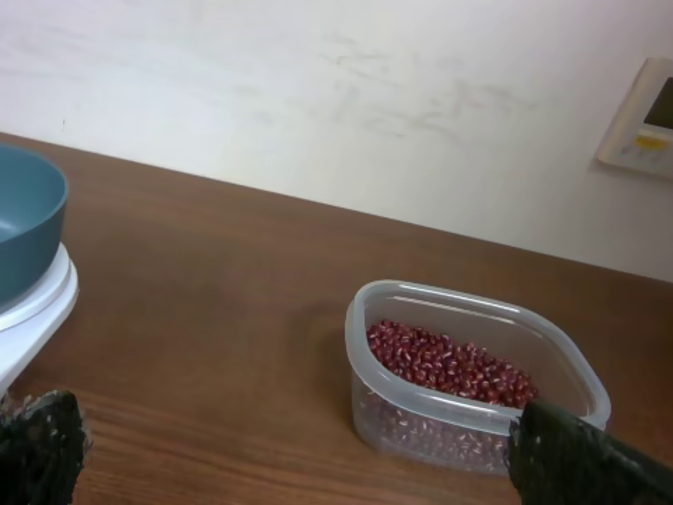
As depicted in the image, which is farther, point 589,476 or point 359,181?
point 359,181

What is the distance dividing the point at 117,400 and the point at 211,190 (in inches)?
13.77

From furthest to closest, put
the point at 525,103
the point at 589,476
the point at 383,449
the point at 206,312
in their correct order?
the point at 525,103
the point at 206,312
the point at 383,449
the point at 589,476

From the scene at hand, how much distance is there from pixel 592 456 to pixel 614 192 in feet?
2.110

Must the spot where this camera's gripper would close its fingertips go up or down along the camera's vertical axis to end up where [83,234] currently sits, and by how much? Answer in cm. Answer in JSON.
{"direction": "up", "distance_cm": 5.2}

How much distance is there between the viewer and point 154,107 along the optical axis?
0.569 metres

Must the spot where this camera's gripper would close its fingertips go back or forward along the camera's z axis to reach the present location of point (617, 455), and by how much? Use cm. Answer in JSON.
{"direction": "back", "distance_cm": 2.4}

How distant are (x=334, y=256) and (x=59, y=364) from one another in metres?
0.295

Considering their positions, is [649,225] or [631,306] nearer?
[631,306]

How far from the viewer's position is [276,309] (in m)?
0.402

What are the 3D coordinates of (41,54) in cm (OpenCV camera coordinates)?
(-36.9, -24.8, 53.7)

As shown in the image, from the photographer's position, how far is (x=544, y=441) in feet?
0.288

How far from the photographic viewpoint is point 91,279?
1.221 ft

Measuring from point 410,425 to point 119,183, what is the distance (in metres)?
0.450

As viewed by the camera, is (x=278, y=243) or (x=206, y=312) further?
(x=278, y=243)

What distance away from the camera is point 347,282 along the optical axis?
469 mm

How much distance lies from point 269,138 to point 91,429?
420mm

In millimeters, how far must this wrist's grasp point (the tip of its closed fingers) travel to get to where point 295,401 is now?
234

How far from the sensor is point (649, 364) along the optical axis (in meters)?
0.479

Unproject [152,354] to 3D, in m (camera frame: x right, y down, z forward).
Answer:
(-0.133, 0.073, 0.319)

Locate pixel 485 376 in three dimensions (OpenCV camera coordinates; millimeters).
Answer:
(102, 86, 322)

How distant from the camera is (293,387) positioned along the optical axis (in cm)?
32.8

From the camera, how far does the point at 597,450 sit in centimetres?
7.3

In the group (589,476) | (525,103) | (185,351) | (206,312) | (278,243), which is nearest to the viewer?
(589,476)

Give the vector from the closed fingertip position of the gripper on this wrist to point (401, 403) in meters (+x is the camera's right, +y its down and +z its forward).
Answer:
(0.042, 0.047, 0.154)

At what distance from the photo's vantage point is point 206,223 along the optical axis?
50.6cm

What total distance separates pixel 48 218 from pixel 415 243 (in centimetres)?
43.4
